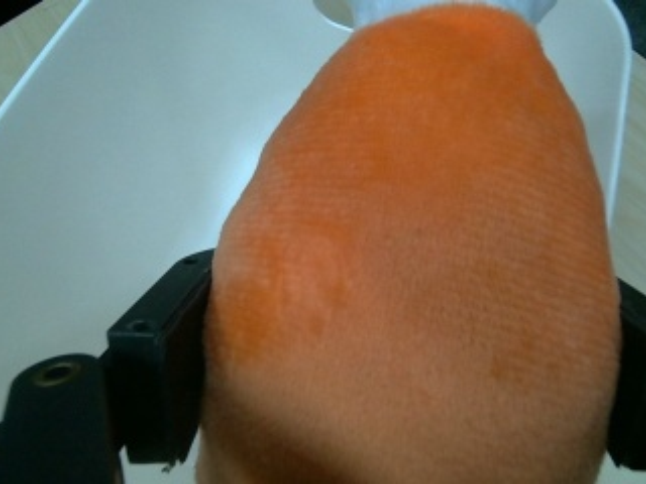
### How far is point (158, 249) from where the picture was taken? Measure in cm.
26.9 cm

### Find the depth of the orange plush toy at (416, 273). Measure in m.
0.064 m

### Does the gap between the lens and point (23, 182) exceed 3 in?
yes

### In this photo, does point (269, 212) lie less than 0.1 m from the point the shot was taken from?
yes

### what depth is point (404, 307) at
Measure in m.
0.064 m

